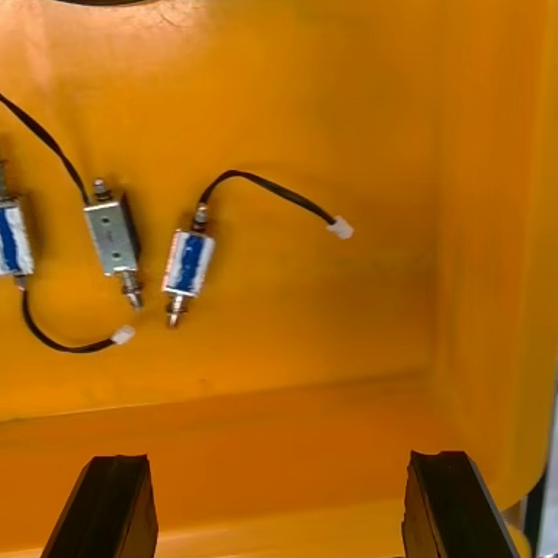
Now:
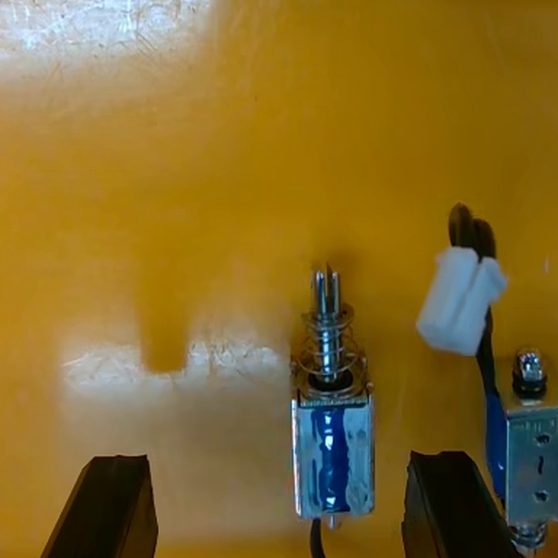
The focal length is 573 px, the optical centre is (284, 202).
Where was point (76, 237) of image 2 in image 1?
out of view
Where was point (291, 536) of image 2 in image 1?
[14, 312]
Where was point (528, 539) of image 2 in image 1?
[129, 290]
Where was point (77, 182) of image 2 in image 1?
out of view
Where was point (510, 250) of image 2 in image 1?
[88, 131]
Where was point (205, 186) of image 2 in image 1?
out of view
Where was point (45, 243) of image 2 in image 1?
out of view
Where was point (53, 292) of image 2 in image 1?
out of view
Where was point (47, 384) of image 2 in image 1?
out of view
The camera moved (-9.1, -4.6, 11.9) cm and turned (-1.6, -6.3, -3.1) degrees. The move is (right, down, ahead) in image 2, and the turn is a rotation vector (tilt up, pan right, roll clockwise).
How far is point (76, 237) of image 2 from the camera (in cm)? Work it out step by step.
Same point in image 1: out of view, so can't triangulate
Depth by eye: about 10.6 cm
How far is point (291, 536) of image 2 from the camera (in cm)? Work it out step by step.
Same point in image 1: (14, 312)
Lens distortion: small
With the camera's turn undone = (14, 312) rotated by (1.6, 6.3, 3.1) degrees = (84, 279)
Disparity in y = 279 - 536 = -257 px
Pixels from centre = 279 - 202 = 77 px
Depth = (focal length * move down - pixels from centre * move ahead) / disparity = (573 * (-4.6) - 77 * 11.9) / (-257) = (-2635.8 - 916.3) / (-257) = -3552.1 / (-257) = 13.8 cm
